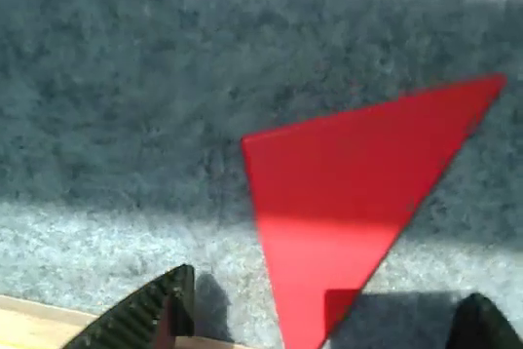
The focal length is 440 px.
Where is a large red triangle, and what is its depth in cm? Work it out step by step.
Location: (340, 181)
Edges: (263, 131), (402, 228)
Apparent size = √((402 - 263)² + (228 - 131)²) = 169 px
True size ≈ 4.5 cm
Distance = focal length · true size / apparent size = 440 · 4.5 / 169 = 11.7 cm
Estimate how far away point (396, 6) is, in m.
0.117
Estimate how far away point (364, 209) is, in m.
0.117
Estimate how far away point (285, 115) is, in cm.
12.3
